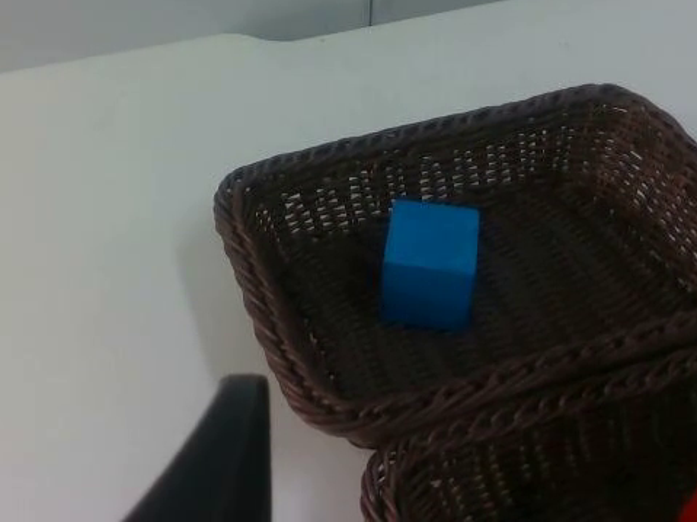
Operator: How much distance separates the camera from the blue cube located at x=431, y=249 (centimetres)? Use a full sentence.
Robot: The blue cube located at x=431, y=249 appears at a camera distance of 48.0 centimetres.
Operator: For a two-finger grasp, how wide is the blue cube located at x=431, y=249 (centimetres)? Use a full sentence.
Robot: The blue cube located at x=431, y=249 is roughly 4.7 centimetres across.
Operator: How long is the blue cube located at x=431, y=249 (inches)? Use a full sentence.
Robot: The object referred to as the blue cube located at x=431, y=249 is roughly 2.7 inches long.
